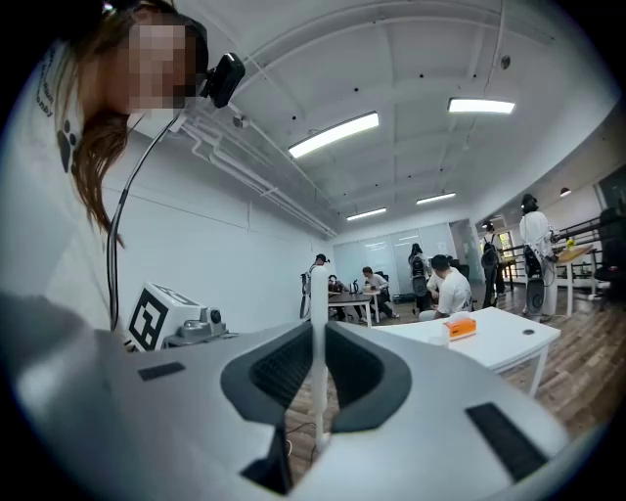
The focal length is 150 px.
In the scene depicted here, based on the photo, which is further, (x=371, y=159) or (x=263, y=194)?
(x=371, y=159)

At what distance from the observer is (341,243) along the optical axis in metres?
5.65

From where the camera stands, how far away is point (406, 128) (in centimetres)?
226.0

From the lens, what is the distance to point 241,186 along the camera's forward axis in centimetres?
244.5

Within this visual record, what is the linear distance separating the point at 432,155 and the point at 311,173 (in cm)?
330.0

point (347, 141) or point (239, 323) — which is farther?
point (347, 141)

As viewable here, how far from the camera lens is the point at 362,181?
158.75 inches

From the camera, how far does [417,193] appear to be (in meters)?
4.55

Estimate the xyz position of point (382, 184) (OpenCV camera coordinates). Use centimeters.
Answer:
(209.1, -204.1, 422.4)

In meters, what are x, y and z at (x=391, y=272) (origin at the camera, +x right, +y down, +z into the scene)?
(2.553, 0.806, 4.680)

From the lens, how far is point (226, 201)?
7.093 ft

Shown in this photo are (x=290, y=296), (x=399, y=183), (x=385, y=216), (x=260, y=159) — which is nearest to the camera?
(x=260, y=159)

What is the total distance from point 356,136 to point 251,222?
272.8cm

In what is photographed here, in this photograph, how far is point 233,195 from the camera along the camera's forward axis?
2.29 metres

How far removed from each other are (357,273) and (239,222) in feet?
13.83

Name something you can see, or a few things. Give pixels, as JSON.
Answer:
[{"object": "thin white toothbrush", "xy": [318, 293]}]

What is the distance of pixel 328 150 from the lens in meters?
2.88

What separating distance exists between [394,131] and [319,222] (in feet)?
9.67
